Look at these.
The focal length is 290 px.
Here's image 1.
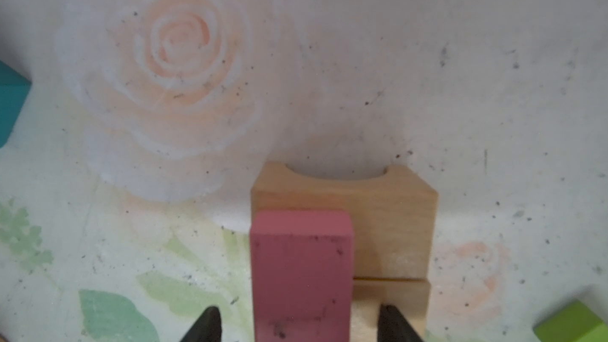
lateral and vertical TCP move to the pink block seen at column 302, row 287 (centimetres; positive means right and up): (0.2, 2.2)
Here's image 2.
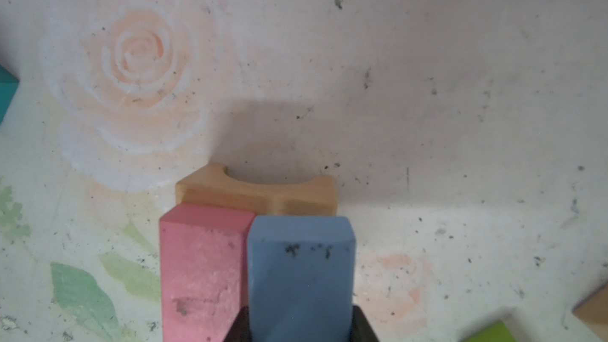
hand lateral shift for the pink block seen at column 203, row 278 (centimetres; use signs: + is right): -3.0
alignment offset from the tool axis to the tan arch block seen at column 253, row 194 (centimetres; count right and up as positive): (-1.5, 3.2)
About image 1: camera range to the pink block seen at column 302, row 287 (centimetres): 8.0
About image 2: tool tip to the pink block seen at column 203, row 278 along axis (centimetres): 0.6
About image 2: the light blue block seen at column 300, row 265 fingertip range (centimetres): 3.1
